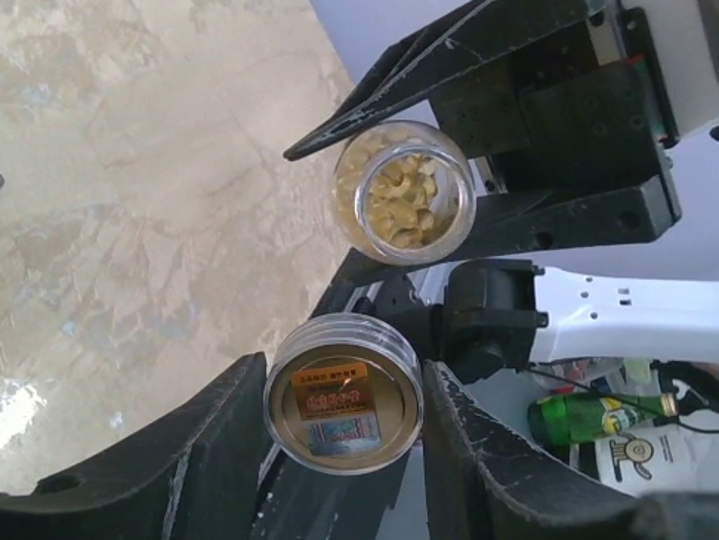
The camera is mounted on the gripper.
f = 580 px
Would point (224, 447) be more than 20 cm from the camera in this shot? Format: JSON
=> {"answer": false}
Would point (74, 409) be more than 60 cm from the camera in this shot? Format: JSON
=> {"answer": false}
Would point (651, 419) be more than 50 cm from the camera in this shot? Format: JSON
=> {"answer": true}
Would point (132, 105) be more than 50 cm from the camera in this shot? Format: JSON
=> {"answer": false}
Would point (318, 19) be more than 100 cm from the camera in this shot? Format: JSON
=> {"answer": false}
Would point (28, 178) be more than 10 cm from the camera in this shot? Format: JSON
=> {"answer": true}
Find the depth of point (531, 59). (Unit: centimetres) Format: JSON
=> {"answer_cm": 22.2}
